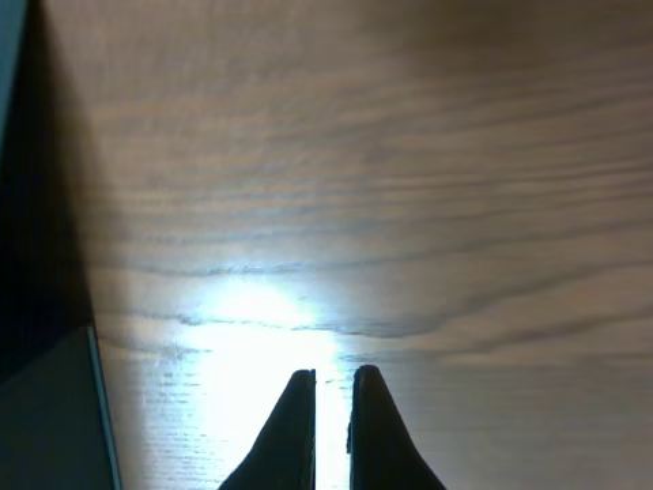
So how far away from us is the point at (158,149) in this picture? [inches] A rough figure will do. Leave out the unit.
8

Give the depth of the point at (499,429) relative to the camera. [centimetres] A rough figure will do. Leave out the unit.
22

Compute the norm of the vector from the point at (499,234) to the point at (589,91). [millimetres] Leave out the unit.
66

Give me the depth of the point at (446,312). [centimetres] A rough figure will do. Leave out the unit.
21

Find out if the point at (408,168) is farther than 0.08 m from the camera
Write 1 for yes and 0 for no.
1

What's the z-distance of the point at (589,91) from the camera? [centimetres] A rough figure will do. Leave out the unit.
18

